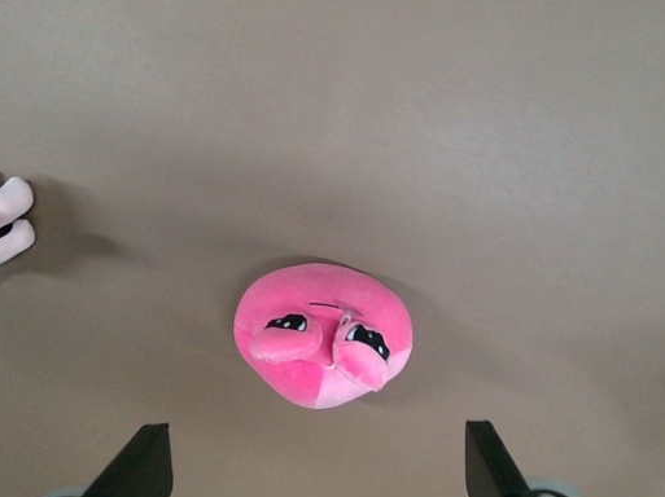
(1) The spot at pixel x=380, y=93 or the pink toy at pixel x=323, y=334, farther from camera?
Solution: spot at pixel x=380, y=93
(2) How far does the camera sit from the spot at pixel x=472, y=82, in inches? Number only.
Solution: 21.4
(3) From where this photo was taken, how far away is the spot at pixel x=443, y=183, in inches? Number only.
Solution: 22.3
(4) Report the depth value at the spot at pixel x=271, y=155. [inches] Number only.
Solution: 23.2
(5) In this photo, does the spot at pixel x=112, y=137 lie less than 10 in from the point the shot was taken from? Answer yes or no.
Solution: no
